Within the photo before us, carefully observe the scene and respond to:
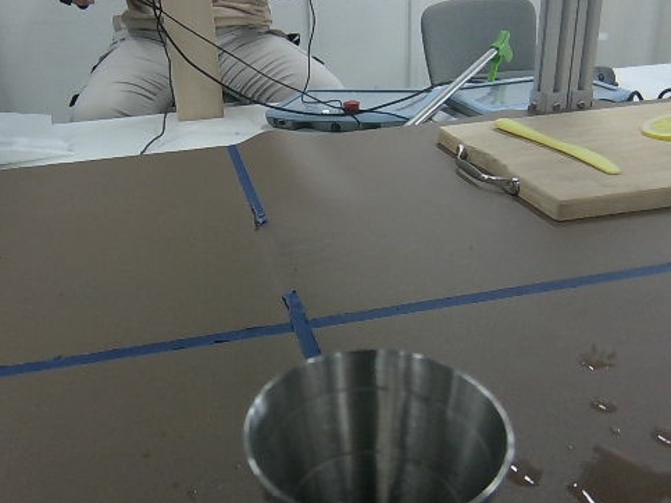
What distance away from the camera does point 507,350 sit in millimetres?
341

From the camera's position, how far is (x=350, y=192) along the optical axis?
22.29 inches

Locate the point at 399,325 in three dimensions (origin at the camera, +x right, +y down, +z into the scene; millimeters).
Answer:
(36, 42, 366)

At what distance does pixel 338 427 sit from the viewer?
0.139 m

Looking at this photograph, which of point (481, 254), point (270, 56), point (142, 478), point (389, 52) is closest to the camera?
point (142, 478)

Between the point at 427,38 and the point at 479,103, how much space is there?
1003 mm

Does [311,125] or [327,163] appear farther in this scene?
[311,125]

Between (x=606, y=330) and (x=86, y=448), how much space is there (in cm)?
27.0

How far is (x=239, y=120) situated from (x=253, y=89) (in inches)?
13.42

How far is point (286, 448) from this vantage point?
13.2 cm

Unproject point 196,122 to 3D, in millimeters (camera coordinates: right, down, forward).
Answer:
(-274, -254, 1259)

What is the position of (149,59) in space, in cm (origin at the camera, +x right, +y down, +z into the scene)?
(-44.9, -46.5, 153.3)

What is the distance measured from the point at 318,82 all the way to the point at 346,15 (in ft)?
4.028

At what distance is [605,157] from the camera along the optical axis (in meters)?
0.572

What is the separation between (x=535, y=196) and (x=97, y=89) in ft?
3.875

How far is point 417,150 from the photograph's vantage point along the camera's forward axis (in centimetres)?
67.0

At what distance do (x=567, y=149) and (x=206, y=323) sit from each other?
1.226 ft

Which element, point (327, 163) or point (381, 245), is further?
point (327, 163)

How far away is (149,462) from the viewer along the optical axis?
0.898ft

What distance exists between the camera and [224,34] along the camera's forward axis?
165.1 centimetres

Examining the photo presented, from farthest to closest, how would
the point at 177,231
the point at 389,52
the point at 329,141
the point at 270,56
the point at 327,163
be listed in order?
the point at 389,52
the point at 270,56
the point at 329,141
the point at 327,163
the point at 177,231

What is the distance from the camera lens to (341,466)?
14.1 centimetres
